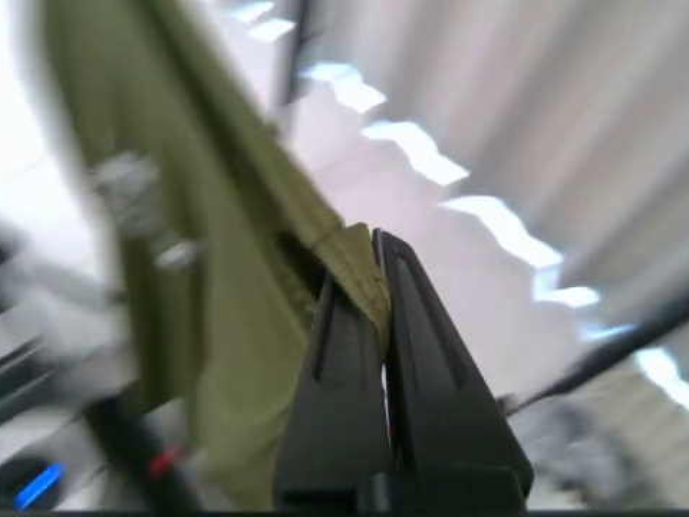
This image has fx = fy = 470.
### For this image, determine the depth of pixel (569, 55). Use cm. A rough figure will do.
119

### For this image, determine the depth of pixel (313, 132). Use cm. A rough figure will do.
162

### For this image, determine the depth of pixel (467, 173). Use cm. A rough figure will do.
153

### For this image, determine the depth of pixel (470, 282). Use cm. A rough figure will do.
138

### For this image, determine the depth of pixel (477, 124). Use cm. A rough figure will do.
148

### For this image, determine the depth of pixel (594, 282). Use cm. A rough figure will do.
137

